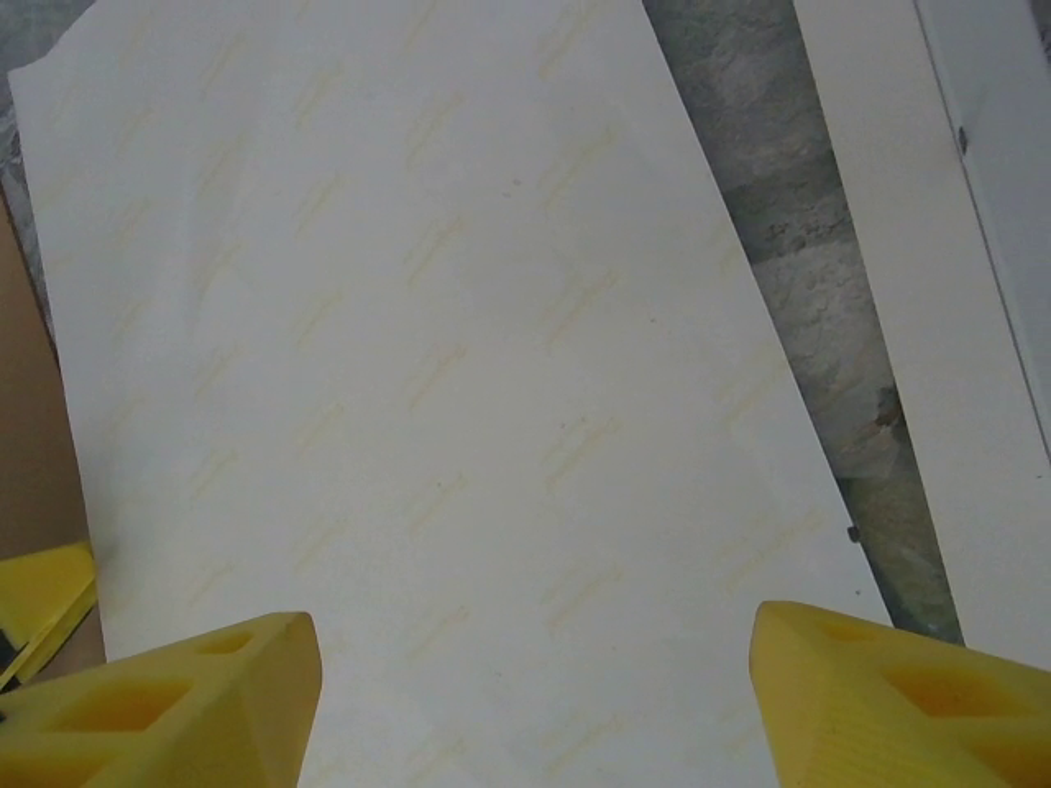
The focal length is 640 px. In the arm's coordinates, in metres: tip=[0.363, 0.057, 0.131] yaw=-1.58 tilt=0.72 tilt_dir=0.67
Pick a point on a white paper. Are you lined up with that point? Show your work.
White paper: pixel (429, 376)
Spot straight below the gripper: (717, 540)
Error right in the image ~ -0.099 m
Error up in the image ~ 0.056 m
Image right, in the arm's axes = (cos(yaw), sin(yaw)) = (cos(-1.58), sin(-1.58)) = (-0.009, -1.000)
Image up, in the arm's axes = (-sin(yaw), cos(yaw)) = (1.000, -0.009)
Move = error right * image right + error up * image up = -0.099 * (-0.009, -1.000) + 0.056 * (1.000, -0.009) = (0.057, 0.098) m
New position = tip + move = (0.363, 0.057) + (0.057, 0.098) = (0.420, 0.155) m
Length of the move = sqrt(0.057**2 + 0.098**2) = 0.113 m
Lined up (within 0.02 m)? 0.113 >= 0.02, so no
